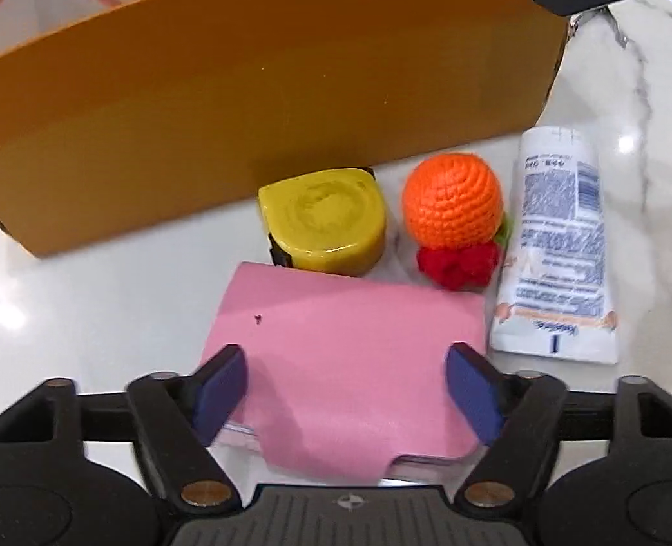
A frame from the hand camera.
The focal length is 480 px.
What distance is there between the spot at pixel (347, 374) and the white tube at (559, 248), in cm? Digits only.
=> 10.1
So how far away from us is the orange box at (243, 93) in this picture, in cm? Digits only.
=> 17.4
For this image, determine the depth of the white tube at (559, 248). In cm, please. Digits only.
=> 18.2
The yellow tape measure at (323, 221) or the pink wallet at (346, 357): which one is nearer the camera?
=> pink wallet
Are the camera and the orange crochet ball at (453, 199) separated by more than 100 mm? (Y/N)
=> Y
